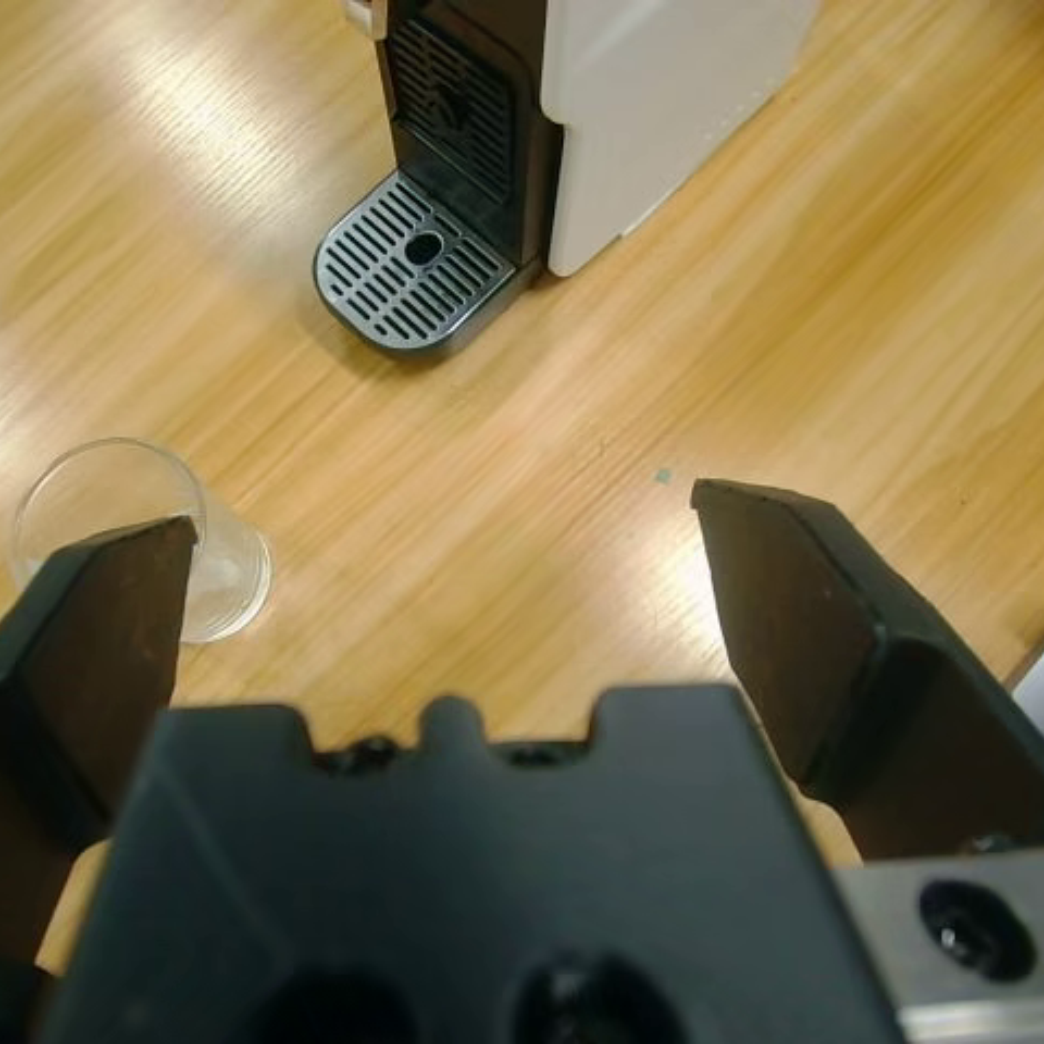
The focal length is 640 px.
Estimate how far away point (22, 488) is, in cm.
32.9
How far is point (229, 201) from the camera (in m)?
0.356
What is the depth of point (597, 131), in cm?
24.5
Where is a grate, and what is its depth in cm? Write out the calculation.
Position in the image: (405, 270)
Endpoints: (352, 325), (455, 219)
Span in pixels = sqrt((455 - 352)^2 + (325 - 219)^2) = 148 px
Real span: about 7.4 cm
Depth = focal length * real span / span in pixels = 640 * 7.4 / 148 = 32.0 cm
